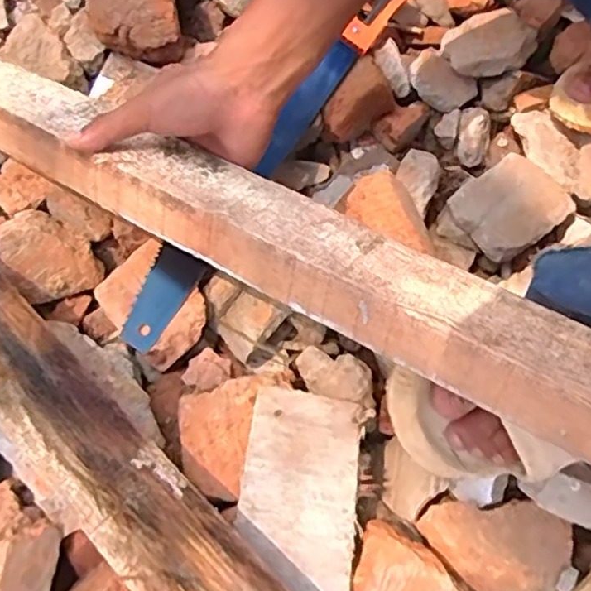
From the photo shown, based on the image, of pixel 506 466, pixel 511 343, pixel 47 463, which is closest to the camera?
pixel 511 343

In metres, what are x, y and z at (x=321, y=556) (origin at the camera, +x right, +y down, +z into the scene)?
(0.017, 0.164, 0.452)

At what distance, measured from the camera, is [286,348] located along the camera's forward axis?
0.544 meters

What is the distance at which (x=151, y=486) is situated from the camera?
0.414 m

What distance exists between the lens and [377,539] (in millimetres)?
452

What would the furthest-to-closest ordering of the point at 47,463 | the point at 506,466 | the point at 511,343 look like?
the point at 506,466
the point at 47,463
the point at 511,343

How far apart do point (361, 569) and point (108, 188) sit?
0.298m

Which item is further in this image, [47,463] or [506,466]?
[506,466]

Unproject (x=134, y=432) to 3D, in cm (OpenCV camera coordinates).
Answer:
(-10.4, 8.4, 43.3)

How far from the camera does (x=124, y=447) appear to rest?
42.3 cm

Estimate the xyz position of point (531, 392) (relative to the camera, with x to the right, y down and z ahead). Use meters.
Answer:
(0.116, 0.045, 0.324)

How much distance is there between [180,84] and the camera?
0.384 meters

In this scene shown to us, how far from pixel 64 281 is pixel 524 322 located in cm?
35.2

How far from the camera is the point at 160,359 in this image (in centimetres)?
49.7

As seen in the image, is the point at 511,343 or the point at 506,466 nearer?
the point at 511,343

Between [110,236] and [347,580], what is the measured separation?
0.312 meters

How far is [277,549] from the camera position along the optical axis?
17.65 inches

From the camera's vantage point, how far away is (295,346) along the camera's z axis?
54.4 centimetres

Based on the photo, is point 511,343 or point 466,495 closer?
point 511,343

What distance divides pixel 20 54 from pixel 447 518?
532 mm

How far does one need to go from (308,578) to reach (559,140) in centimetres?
42.5

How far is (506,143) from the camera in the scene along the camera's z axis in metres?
0.593

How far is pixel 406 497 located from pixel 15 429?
275mm
